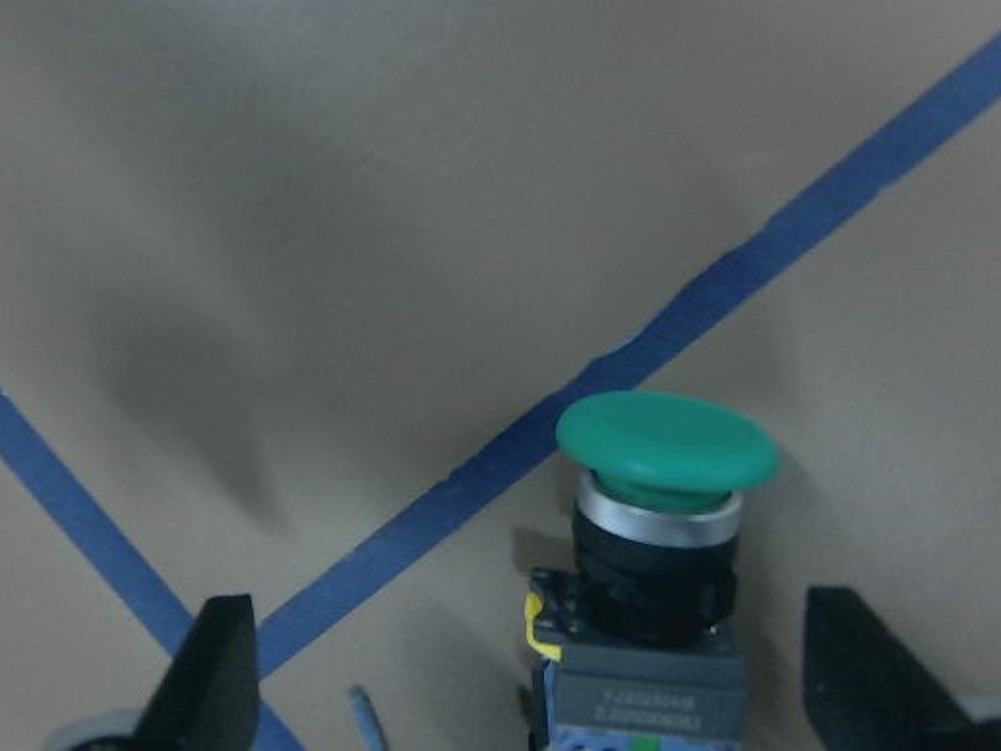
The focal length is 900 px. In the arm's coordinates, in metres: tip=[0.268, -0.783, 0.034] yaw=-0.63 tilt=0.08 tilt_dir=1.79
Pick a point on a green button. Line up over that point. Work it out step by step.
Green button: pixel (665, 451)
Where the gripper would land: (521, 551)
Offset right in the image ≈ 0.025 m
Offset up in the image ≈ 0.029 m
Image right, in the arm's axes = (cos(yaw), sin(yaw)) = (cos(-0.63), sin(-0.63)) = (0.808, -0.589)
Image up, in the arm's axes = (-sin(yaw), cos(yaw)) = (0.589, 0.808)
Move = offset right × image right + offset up × image up = 0.025 × (0.808, -0.589) + 0.029 × (0.589, 0.808) = (0.037, 0.009) m
Target = tip + move = (0.268, -0.783) + (0.037, 0.009) = (0.305, -0.774) m
Length of the move = √(0.037² + 0.009²) = 0.038 m
Lined up before moving (within 0.02 m)? 0.038 ≥ 0.02, so no
